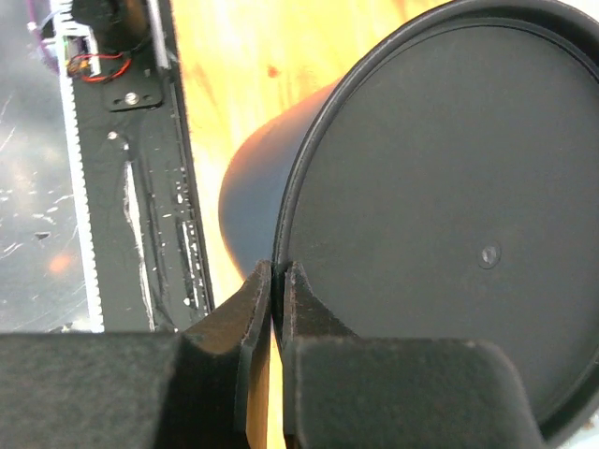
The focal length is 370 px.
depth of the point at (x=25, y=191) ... 421 mm
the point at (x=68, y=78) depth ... 443 mm
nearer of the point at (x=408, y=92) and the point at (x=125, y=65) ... the point at (x=408, y=92)
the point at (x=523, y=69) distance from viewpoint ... 175 mm
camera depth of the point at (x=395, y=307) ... 175 mm
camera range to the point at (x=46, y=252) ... 414 mm
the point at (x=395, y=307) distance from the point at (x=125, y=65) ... 441 mm
